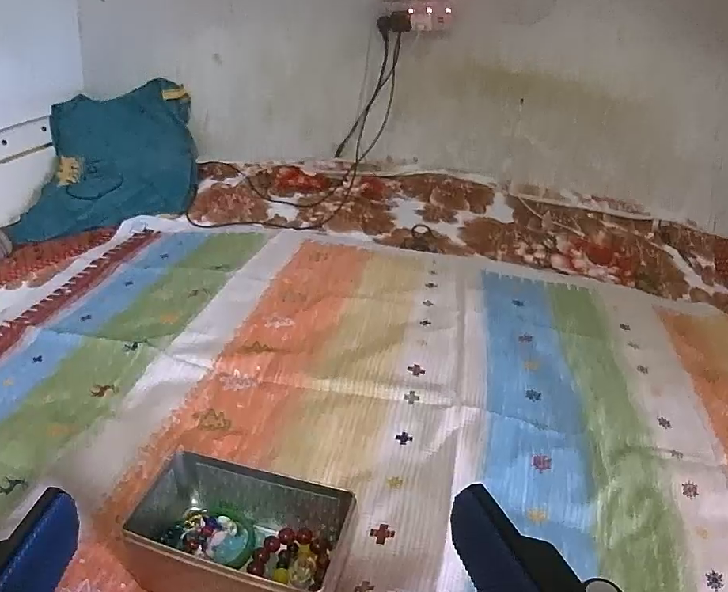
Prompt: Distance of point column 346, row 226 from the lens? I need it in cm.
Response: The camera is 96.4 cm from point column 346, row 226.

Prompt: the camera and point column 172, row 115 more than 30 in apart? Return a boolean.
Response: true

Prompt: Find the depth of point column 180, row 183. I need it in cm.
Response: Around 105.6 cm.

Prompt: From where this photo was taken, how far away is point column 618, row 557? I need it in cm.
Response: The depth is 33.9 cm.

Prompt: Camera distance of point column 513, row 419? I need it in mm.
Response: Point column 513, row 419 sits about 485 mm away.

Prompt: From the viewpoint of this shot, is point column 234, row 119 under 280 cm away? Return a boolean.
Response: true

